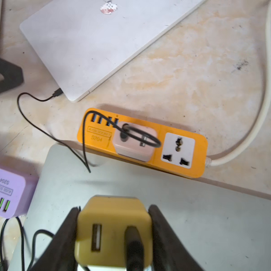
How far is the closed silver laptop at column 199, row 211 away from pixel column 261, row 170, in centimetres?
9.5cm
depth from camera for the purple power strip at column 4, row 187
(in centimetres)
17.4cm
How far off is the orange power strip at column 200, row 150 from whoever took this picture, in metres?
0.190m
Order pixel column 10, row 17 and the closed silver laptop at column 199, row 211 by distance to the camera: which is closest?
the closed silver laptop at column 199, row 211
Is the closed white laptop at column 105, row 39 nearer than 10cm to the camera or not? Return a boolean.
false
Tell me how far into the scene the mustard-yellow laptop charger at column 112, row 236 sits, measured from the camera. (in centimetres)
7.2cm
